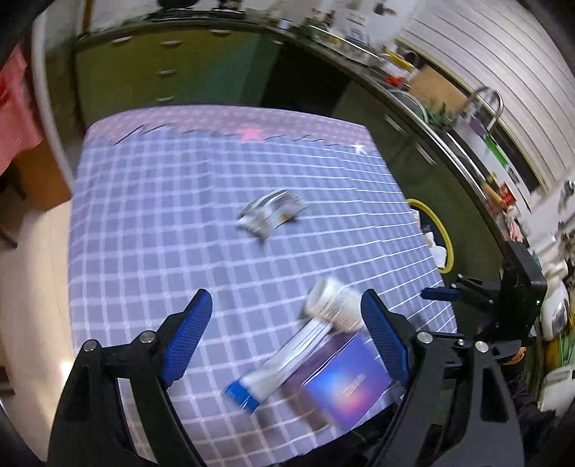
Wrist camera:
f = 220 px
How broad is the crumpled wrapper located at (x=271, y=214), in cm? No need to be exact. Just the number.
5

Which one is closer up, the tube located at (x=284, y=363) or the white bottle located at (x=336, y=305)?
tube

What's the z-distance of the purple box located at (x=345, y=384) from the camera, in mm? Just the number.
166

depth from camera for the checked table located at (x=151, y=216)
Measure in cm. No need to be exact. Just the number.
24

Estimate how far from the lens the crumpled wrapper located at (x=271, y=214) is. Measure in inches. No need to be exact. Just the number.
11

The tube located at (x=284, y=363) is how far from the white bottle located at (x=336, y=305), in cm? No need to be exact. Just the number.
8

